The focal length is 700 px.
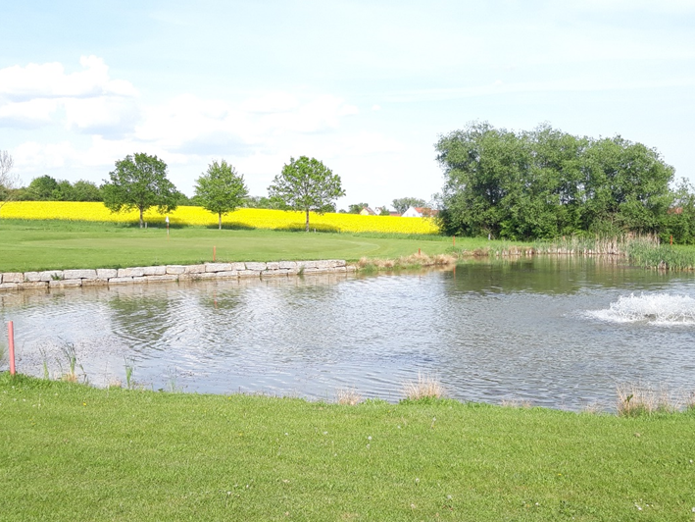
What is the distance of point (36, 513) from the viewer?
6.15 m

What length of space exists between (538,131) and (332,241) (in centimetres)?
3054

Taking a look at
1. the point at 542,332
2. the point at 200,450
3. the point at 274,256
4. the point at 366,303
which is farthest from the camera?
the point at 274,256

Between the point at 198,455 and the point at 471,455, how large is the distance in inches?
120

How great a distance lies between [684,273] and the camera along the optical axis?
134ft

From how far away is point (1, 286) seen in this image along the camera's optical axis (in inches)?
1206

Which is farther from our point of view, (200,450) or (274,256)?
(274,256)

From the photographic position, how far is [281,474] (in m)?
7.23

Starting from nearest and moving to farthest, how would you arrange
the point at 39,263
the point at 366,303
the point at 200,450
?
the point at 200,450
the point at 366,303
the point at 39,263

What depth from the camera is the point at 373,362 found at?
16.8 meters

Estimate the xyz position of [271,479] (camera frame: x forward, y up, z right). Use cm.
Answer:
(707, -221, -77)

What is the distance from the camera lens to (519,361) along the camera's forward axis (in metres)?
16.7

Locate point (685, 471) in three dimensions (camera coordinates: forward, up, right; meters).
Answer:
(7.29, -2.18, 3.51)

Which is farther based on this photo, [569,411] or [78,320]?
[78,320]

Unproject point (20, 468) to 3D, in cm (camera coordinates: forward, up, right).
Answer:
(720, -214, -338)

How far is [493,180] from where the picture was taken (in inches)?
2811

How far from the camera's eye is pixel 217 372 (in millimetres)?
15542

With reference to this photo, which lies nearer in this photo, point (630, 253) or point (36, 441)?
point (36, 441)

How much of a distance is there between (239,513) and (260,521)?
0.86ft

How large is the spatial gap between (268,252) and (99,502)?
39.7 m

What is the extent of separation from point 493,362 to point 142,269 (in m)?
23.0

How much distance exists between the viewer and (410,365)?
16.4 meters

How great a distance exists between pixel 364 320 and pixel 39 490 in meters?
17.1
